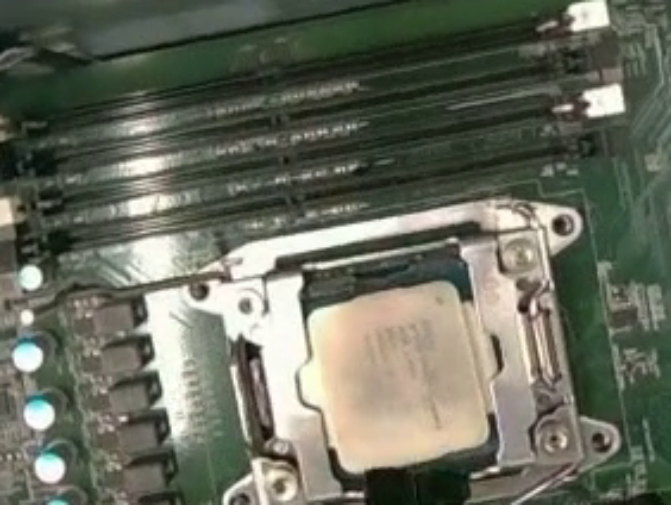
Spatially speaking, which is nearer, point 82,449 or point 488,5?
point 488,5

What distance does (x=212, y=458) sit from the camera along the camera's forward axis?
0.825 feet

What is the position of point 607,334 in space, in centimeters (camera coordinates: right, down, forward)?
(6.9, 2.1, 24.2)

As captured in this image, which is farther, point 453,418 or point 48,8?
point 453,418

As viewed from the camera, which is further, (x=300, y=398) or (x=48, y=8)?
(x=300, y=398)

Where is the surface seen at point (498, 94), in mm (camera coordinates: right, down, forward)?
(41, -40, 234)

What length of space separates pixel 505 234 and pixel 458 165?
0.021 m

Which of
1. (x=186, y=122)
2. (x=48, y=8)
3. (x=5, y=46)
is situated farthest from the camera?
(x=186, y=122)

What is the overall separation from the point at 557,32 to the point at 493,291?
0.066 m

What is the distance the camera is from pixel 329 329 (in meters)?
0.237

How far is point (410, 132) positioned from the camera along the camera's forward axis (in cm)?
23.6

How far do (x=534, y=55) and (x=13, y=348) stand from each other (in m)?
0.153

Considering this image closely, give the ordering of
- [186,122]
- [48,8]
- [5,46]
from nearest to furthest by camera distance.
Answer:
[48,8] < [5,46] < [186,122]

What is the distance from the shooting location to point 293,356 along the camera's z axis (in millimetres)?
239

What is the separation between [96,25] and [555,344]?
0.136 meters

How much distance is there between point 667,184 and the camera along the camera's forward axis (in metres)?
0.236

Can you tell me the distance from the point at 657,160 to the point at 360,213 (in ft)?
0.250

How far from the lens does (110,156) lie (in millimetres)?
241

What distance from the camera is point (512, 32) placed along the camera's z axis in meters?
0.230

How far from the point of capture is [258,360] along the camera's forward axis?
242 mm

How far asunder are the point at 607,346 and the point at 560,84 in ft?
0.222

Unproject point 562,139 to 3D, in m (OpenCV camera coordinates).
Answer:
(0.057, -0.028, 0.232)

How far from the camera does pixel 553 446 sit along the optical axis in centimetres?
24.0
